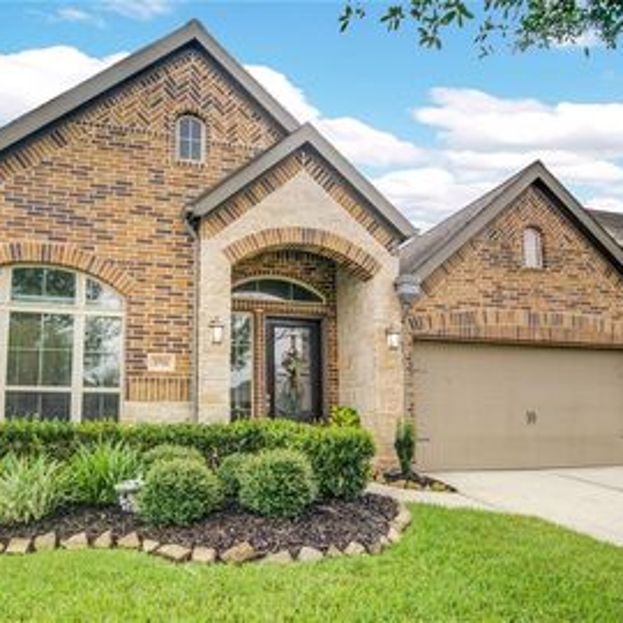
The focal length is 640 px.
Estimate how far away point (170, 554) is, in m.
5.342
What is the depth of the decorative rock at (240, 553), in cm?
525.6
